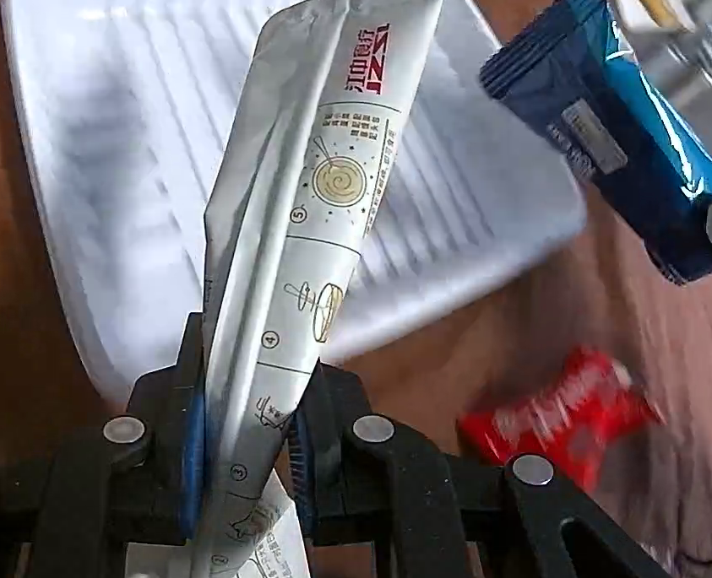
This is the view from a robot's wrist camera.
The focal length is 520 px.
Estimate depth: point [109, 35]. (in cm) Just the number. 17.8
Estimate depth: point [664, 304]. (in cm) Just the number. 37.4
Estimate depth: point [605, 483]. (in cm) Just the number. 27.9
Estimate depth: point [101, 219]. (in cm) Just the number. 16.3
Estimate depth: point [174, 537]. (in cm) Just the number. 7.0
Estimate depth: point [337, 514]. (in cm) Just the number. 7.5
